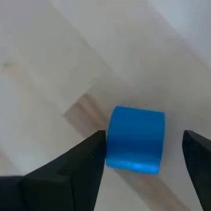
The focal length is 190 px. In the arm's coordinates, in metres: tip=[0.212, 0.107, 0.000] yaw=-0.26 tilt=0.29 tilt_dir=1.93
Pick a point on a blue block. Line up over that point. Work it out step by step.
Blue block: pixel (135, 139)
Going straight down, the gripper lands at: (145, 139)
Offset right in the picture ≈ -0.004 m
Offset up in the picture ≈ 0.003 m
Picture right, in the arm's axes = (cos(yaw), sin(yaw)) = (cos(-0.26), sin(-0.26)) = (0.966, -0.257)
Picture up, in the arm's axes = (-sin(yaw), cos(yaw)) = (0.257, 0.966)
Move = offset right × picture right + offset up × picture up = -0.004 × (0.966, -0.257) + 0.003 × (0.257, 0.966) = (-0.003, 0.004) m
Target = tip + move = (0.212, 0.107) + (-0.003, 0.004) = (0.209, 0.111) m
Length of the move = √((-0.003)² + 0.004²) = 0.005 m
Lined up to begin with (within 0.02 m)? 0.005 < 0.02, so yes
